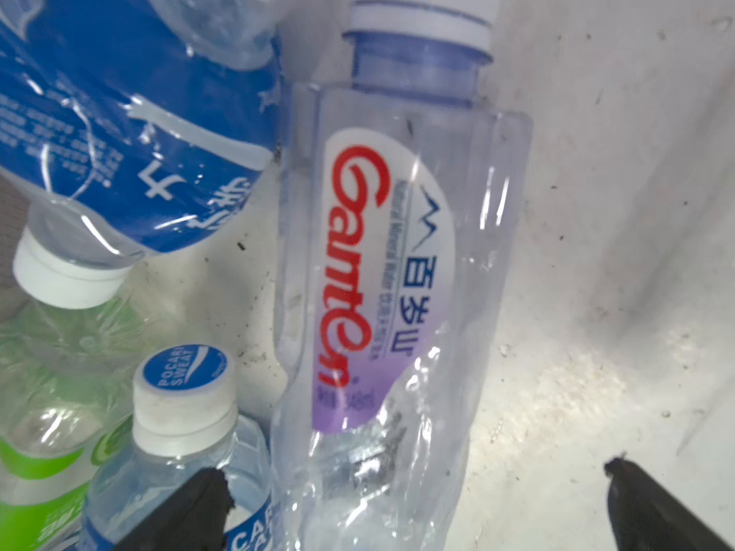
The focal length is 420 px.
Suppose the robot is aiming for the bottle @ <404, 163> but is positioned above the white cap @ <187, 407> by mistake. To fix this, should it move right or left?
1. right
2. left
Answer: 1. right
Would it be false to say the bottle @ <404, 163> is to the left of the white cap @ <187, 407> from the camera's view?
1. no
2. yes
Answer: 2. yes
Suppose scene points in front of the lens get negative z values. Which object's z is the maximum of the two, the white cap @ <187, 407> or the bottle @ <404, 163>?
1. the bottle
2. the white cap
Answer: 1. the bottle
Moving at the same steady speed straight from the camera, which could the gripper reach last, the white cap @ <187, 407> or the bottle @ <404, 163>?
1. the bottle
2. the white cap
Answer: 2. the white cap
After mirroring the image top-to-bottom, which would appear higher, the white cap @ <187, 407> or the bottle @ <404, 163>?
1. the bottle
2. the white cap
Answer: 2. the white cap
